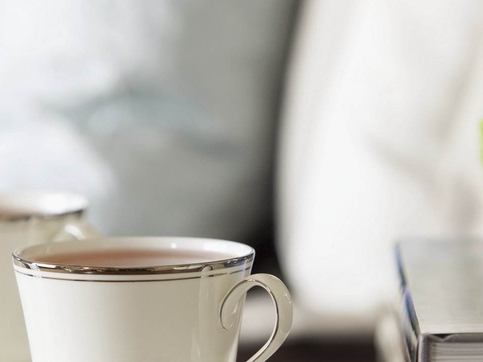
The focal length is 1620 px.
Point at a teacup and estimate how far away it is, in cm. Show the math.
Pixel: (139, 335)
Edges: (31, 354), (290, 308)
Span in pixels = sqrt((290 - 31)^2 + (354 - 308)^2) = 263 px
Real span ≈ 8.2 cm
Depth = focal length * real span / span in pixels = 1620 * 8.2 / 263 = 50.5 cm
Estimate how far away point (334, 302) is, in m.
0.814
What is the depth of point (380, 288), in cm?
79.9
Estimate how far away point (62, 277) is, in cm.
49.6
